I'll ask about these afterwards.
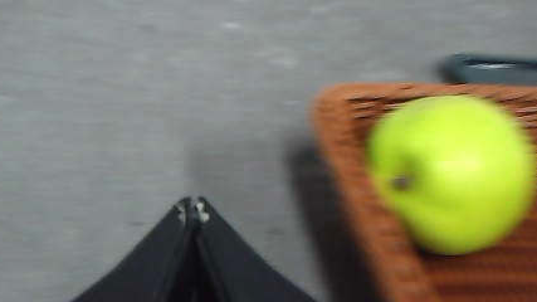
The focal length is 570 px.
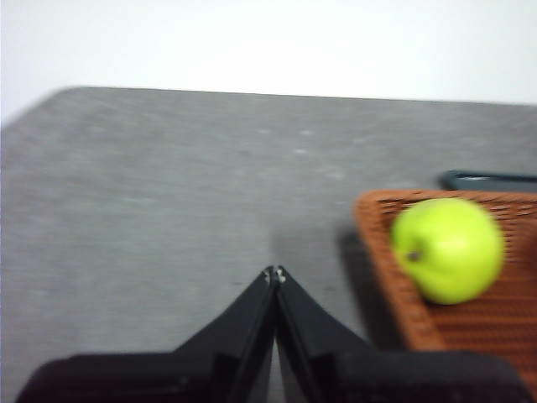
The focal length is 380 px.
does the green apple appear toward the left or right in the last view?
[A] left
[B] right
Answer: B
